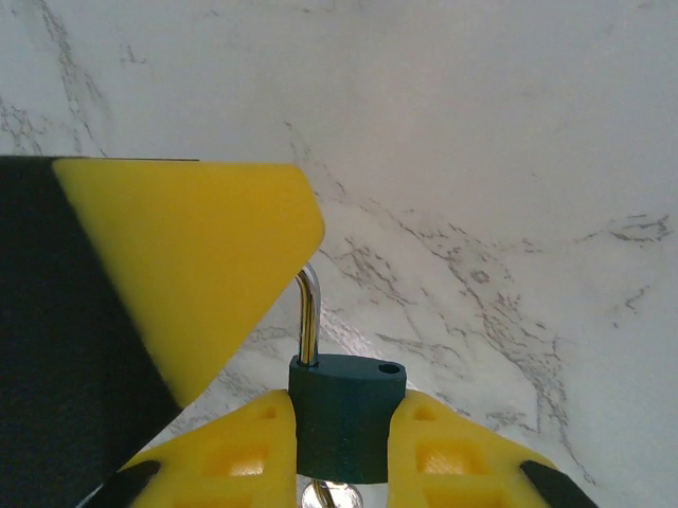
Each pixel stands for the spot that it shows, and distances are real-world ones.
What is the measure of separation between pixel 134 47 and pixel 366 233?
0.424 feet

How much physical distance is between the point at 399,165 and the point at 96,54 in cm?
14.9

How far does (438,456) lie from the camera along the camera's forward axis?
7.2 cm

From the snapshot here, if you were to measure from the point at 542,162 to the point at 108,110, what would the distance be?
180mm

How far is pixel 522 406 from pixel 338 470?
2.99 inches

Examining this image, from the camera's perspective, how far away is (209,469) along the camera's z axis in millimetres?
67

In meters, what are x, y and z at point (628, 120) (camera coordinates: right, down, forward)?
(0.078, -0.037, 0.111)

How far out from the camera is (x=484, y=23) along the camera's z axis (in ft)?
0.397

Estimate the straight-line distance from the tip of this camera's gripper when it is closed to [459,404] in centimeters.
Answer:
6.4

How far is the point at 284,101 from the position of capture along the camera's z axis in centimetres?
15.1

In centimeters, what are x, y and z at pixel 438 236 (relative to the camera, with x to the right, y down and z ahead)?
(3.2, -0.7, 13.6)

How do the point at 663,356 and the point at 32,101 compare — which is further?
the point at 32,101

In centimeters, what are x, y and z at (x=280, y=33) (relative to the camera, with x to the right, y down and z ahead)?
(-2.1, -8.0, 14.7)

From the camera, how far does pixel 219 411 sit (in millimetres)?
186

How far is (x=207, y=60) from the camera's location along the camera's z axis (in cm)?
16.1

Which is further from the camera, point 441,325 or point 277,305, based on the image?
point 277,305

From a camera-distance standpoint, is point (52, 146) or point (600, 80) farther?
point (52, 146)

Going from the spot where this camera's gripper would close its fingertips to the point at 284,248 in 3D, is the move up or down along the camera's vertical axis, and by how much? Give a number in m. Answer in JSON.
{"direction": "up", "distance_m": 0.038}

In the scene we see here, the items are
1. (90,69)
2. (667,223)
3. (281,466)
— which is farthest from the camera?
(90,69)

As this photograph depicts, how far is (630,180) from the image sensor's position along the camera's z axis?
0.112 meters

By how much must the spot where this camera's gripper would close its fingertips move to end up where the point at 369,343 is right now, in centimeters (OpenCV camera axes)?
(1.0, -0.5, 5.8)

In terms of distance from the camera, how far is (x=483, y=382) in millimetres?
136

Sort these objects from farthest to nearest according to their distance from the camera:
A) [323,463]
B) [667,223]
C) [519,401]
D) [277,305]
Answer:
[277,305] → [519,401] → [667,223] → [323,463]

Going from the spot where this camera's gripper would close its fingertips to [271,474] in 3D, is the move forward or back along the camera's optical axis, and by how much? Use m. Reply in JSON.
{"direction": "back", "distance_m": 0.033}

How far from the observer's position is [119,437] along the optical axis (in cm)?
5.4

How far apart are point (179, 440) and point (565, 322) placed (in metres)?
0.110

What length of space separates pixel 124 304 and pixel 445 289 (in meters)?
0.106
